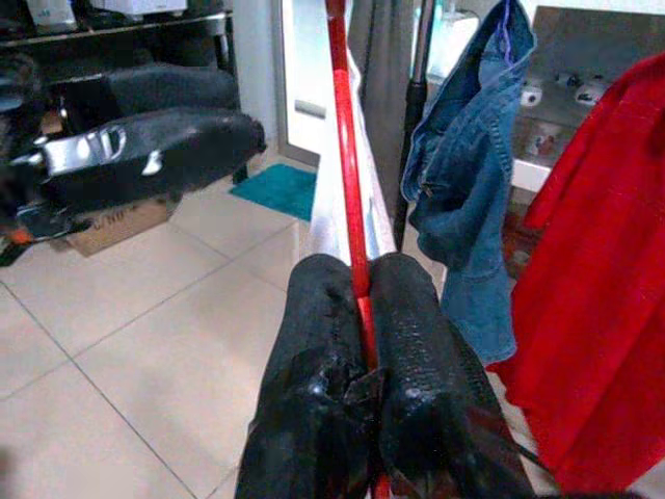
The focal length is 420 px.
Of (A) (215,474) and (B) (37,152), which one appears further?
(A) (215,474)

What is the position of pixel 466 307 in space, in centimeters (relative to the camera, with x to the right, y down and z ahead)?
(19.1, 9.3, 61.7)

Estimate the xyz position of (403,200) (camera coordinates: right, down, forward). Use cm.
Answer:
(11.4, -7.1, 70.5)

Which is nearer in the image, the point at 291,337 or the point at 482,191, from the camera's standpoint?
the point at 291,337

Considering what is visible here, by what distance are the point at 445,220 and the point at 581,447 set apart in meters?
0.427

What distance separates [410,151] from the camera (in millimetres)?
612

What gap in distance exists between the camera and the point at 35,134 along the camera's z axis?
0.134m

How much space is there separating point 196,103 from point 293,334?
140 millimetres

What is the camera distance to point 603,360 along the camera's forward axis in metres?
0.571

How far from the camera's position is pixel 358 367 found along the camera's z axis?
0.065m

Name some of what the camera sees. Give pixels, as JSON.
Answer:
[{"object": "red hanger", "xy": [347, 156]}]

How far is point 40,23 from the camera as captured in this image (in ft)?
3.781

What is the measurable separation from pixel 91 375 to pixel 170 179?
1136mm

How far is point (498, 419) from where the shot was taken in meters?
0.060

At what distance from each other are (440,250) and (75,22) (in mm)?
1250

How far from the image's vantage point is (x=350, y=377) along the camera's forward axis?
0.205 feet

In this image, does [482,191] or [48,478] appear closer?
[482,191]

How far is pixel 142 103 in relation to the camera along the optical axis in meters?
0.167
